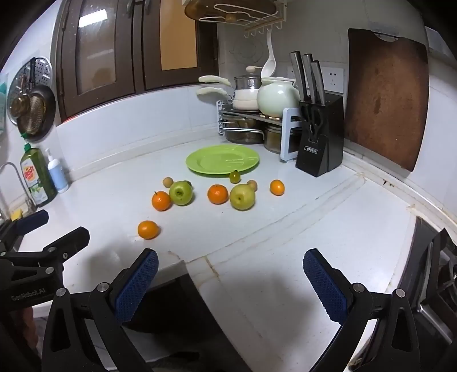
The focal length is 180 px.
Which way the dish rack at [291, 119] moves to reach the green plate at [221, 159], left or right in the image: left.
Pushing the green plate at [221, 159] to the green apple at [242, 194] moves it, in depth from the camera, closer
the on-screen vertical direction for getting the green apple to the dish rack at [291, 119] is up
